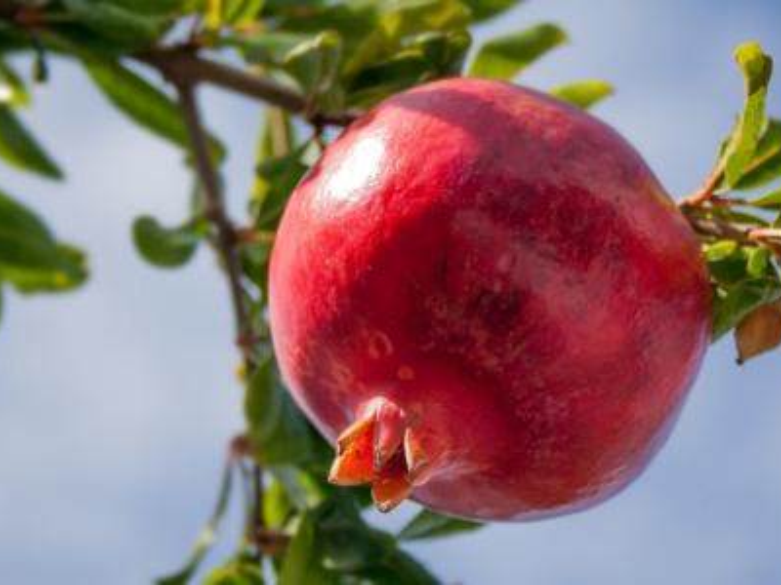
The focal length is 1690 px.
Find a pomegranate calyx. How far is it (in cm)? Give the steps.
Position in the image: (381, 455)
Endpoints: (368, 400), (395, 506)
Size in the image = sqrt((395 - 368)^2 + (506 - 400)^2) = 109 px
True size ≈ 2.1 cm
Distance from the camera = focal length * true size / size in the image = 1690 * 2.1 / 109 = 32.6 cm
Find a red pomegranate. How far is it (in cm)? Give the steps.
Position in the image: (485, 303)
Endpoints: (352, 127), (625, 482)
Size in the image = sqrt((625 - 352)^2 + (482 - 127)^2) = 448 px
True size ≈ 8.6 cm
Distance from the camera = focal length * true size / size in the image = 1690 * 8.6 / 448 = 32.4 cm
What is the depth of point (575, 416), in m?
0.32
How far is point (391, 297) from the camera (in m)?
0.32
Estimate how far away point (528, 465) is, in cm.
33.0
